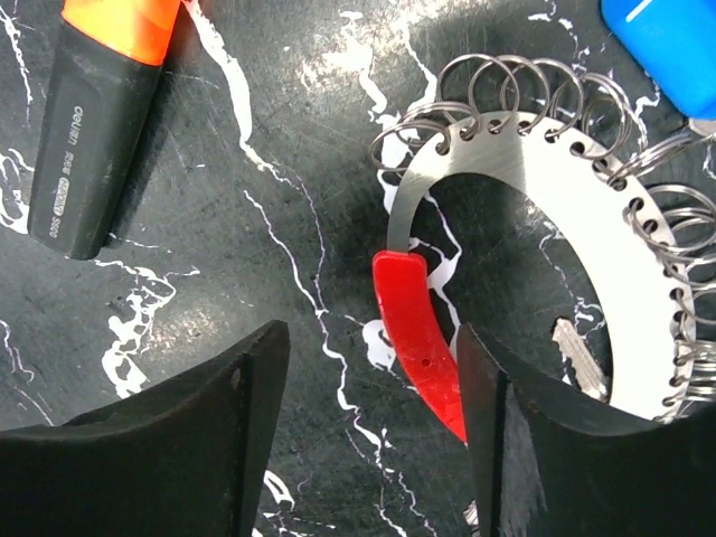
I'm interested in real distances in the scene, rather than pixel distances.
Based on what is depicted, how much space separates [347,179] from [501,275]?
5.9cm

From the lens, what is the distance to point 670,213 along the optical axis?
135 mm

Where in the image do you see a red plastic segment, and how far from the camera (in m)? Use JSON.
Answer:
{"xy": [418, 329], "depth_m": 0.161}

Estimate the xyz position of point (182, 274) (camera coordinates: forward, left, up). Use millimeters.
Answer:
(177, 62, -2)

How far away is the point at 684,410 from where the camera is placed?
16.2 cm

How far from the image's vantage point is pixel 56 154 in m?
0.152

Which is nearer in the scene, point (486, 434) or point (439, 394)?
point (486, 434)

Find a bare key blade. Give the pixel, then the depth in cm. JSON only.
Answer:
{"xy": [582, 360], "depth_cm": 16.0}

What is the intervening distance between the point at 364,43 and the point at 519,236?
7.3 cm

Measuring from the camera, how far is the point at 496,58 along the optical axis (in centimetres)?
13.0

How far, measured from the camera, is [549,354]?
16.3 centimetres

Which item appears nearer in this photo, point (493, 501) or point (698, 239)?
point (493, 501)

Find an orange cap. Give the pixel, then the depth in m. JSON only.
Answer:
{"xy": [129, 25], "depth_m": 0.132}

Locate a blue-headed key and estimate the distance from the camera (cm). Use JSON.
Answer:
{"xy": [694, 46], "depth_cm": 11.5}

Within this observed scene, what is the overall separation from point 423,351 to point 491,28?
0.100 m

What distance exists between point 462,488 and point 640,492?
6.47 inches

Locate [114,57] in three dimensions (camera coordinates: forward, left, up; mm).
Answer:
(135, 65, 57)

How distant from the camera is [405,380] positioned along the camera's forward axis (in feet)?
0.585

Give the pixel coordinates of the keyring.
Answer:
[604,196]

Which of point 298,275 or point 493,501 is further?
point 298,275

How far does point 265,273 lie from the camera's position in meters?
0.171

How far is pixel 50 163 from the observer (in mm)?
154
